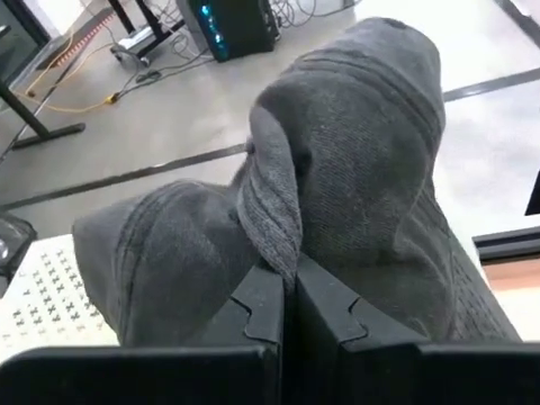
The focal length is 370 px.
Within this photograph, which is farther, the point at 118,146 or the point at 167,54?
the point at 167,54

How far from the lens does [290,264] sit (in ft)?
0.30

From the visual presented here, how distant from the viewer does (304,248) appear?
109mm

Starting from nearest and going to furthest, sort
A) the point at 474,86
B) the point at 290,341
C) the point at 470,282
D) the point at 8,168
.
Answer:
1. the point at 290,341
2. the point at 470,282
3. the point at 474,86
4. the point at 8,168

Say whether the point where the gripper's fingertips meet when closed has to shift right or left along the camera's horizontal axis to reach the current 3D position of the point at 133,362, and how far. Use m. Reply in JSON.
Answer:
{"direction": "left", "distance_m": 0.019}

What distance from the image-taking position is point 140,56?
308.4cm

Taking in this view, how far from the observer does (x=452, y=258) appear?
13.5 cm

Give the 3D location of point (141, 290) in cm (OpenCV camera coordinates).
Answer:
(-3.9, 2.7, 10.9)

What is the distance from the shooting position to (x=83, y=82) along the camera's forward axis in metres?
3.34

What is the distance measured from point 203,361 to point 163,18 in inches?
145.08

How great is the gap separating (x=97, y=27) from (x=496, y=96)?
4297 mm

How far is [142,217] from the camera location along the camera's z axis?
0.11m

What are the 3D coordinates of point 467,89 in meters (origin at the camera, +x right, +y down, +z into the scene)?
(0.927, -0.532, 1.746)

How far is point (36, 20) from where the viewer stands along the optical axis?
437.6 centimetres

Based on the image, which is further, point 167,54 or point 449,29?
point 167,54

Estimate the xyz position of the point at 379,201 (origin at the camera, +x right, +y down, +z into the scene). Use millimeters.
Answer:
(34, 0, 114)

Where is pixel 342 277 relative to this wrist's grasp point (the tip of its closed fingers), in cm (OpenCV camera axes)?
(1.6, 0.4, 0.3)

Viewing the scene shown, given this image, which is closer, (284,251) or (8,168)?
(284,251)

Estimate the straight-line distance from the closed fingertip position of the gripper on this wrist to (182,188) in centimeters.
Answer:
4.3

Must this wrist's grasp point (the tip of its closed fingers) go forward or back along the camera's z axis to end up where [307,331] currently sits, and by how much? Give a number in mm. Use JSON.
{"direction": "back", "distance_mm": 33}

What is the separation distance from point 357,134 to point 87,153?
107.73 inches

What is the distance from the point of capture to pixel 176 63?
2947 mm

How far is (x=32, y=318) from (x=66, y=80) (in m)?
4.01

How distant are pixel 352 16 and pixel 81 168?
2122mm

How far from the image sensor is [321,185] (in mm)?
110

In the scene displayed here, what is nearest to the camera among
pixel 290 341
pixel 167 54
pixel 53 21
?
pixel 290 341
